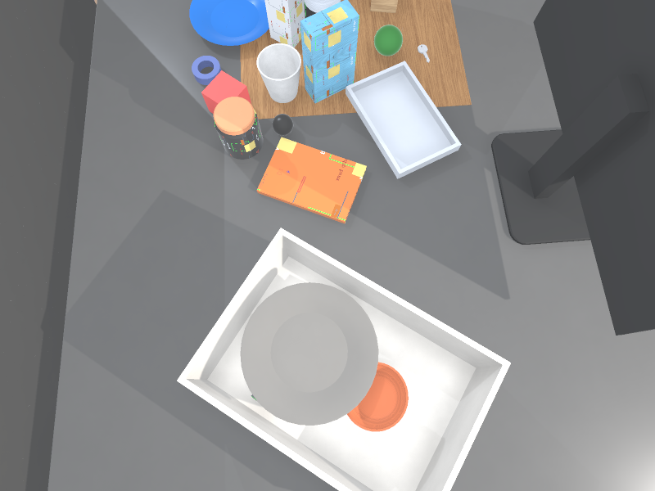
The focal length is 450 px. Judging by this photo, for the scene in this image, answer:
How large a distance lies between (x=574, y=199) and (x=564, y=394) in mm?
341

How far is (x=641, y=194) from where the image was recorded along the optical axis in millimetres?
586

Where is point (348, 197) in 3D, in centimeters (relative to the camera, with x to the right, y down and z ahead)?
(3.8, -8.6, 81.6)

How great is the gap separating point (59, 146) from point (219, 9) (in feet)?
1.407

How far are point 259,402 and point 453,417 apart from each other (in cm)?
30.3

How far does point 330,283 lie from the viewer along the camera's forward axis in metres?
0.778

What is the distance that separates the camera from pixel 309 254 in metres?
0.689

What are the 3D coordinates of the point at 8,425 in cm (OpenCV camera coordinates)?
(-48.0, 27.0, 68.1)

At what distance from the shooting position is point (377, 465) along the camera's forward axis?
694 mm

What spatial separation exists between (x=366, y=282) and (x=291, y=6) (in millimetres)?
534

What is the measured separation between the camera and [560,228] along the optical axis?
0.800 metres

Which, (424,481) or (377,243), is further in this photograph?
(377,243)

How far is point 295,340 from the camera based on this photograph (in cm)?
67.6

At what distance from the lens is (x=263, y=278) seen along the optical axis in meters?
0.714

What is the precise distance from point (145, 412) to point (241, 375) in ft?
0.525

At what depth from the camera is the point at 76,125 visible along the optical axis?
36.91 inches

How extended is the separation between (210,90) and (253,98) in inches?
3.69

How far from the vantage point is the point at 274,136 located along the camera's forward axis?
34.10 inches

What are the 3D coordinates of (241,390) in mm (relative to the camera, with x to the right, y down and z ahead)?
(-139, 233, 726)
